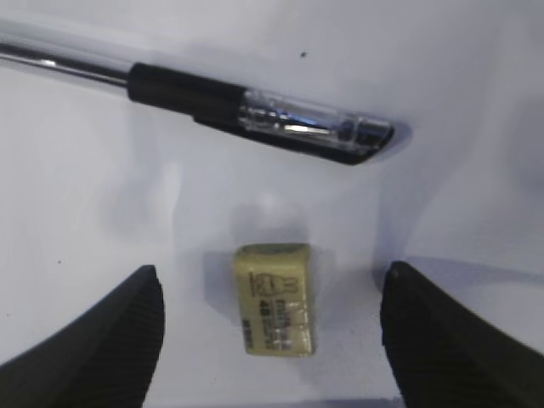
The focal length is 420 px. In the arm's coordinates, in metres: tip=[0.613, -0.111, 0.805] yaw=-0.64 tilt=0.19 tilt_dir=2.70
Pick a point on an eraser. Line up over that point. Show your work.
Eraser: pixel (276, 297)
Going straight down, the gripper lands at: (269, 274)
Offset right in the image ≈ 0.003 m
Offset up in the image ≈ -0.004 m
Image right, in the arm's axes = (cos(yaw), sin(yaw)) = (cos(-0.64), sin(-0.64)) = (0.802, -0.597)
Image up, in the arm's axes = (-sin(yaw), cos(yaw)) = (0.597, 0.802)
Move = offset right × image right + offset up × image up = 0.003 × (0.802, -0.597) + (-0.004) × (0.597, 0.802) = (0.000, -0.005) m
Target = tip + move = (0.613, -0.111) + (0.000, -0.005) = (0.613, -0.116) m
Length of the move = √(0.000² + (-0.005)²) = 0.005 m
Lined up to begin with (within 0.02 m)? 0.005 < 0.02, so yes
